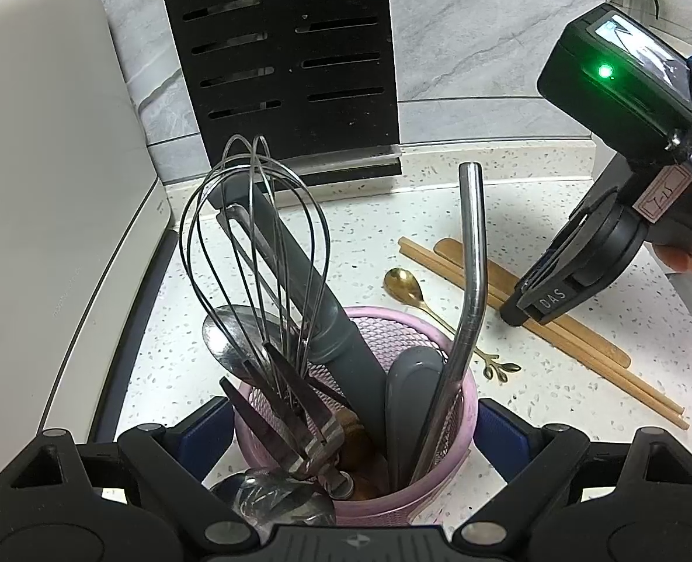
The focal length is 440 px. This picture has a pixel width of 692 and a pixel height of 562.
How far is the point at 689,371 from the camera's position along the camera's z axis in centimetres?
22.2

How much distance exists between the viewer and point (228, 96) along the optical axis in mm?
296

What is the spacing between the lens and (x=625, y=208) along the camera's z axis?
138 mm

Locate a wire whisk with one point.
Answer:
(253, 263)

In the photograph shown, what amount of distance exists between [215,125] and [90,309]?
0.17 meters

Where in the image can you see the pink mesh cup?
[449,474]

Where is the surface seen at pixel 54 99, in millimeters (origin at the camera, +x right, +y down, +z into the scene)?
(-184, -116, 211)

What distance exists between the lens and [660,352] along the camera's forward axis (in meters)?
0.24

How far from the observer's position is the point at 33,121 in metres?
0.19

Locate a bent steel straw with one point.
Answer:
(472,287)

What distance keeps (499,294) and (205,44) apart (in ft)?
0.90

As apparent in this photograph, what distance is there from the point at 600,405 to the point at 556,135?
10.77 inches

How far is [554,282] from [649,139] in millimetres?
80

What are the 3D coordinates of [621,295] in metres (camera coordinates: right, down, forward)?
(0.206, 0.009, 0.279)

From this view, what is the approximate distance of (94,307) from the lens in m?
0.25

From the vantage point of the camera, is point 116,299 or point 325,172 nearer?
point 116,299

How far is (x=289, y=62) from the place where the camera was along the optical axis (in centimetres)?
28.3

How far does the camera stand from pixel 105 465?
0.262ft

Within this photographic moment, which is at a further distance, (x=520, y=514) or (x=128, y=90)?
(x=128, y=90)
